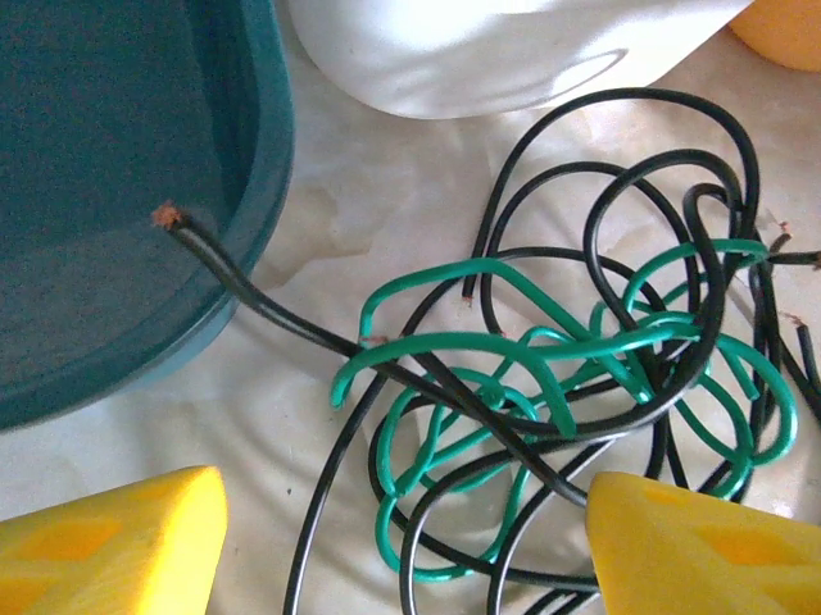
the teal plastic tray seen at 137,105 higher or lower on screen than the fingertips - Higher
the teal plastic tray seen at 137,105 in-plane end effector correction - Left by 3.1 inches / up by 2.4 inches
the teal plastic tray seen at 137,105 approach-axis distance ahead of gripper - 3.4 inches
